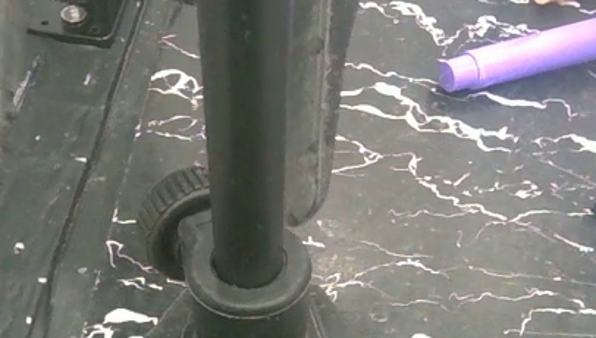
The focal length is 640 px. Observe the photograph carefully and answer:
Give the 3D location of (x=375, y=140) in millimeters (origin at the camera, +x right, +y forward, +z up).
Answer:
(57, 484, 21)

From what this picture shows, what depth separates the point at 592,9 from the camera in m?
0.618

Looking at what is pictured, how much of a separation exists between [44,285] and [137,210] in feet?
0.249

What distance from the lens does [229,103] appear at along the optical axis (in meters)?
0.082

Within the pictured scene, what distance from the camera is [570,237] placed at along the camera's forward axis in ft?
1.484

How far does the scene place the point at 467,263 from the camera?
16.81 inches

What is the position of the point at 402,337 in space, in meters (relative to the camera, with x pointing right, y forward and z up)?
(0.064, 0.387, -0.103)

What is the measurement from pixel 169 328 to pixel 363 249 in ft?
1.036

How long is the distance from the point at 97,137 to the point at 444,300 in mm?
265

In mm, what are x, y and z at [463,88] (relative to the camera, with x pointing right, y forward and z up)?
(129, 514, 62)

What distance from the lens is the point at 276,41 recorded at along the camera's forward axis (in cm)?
8.0

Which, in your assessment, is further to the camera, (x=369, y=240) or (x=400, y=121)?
(x=400, y=121)

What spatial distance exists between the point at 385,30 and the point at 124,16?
0.222m

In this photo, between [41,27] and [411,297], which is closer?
[411,297]

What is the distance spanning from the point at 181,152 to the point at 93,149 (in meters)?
0.063

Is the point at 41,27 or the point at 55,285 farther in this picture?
the point at 41,27

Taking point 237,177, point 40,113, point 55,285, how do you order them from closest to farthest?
point 237,177, point 55,285, point 40,113

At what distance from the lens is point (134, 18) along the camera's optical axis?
53.5 cm

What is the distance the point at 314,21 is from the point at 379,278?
286mm

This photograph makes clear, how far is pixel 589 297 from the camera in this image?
16.68 inches

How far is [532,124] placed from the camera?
515mm

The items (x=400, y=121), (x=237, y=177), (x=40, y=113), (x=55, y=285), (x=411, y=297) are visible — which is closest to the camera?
(x=237, y=177)

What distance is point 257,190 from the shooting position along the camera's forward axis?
93 mm
